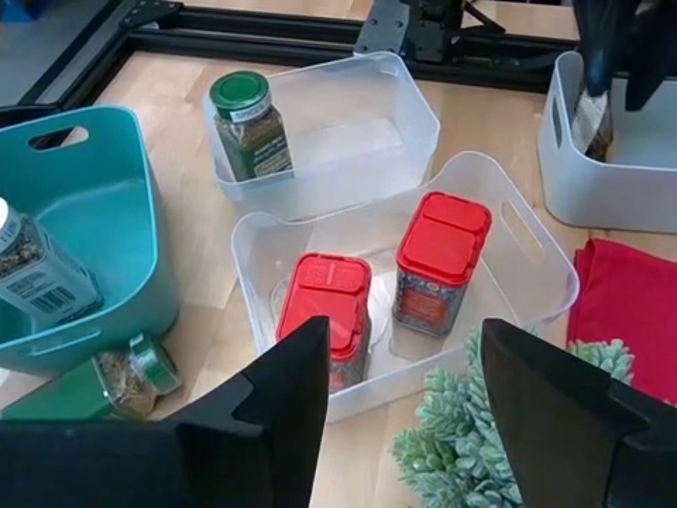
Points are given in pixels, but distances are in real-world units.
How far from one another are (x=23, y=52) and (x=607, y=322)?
2.544 m

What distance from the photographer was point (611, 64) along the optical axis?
0.298 metres

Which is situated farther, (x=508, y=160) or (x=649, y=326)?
(x=508, y=160)

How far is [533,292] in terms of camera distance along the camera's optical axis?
31.9 cm

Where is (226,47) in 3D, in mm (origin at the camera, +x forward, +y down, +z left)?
(537, -241, 131)

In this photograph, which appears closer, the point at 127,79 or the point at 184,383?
the point at 184,383

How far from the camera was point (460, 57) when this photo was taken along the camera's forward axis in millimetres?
504

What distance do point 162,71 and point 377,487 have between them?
0.500 meters

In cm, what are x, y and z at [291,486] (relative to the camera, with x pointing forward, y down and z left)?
(7.2, 3.7, 0.7)

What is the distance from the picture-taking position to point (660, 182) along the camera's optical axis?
0.326 m

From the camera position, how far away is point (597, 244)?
0.349 m

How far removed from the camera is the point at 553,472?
72 mm

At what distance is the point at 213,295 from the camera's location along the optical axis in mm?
373

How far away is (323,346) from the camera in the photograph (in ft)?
0.299

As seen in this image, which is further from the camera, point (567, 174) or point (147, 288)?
point (567, 174)

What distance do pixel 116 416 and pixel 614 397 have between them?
305 millimetres

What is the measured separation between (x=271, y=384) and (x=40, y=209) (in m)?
0.448
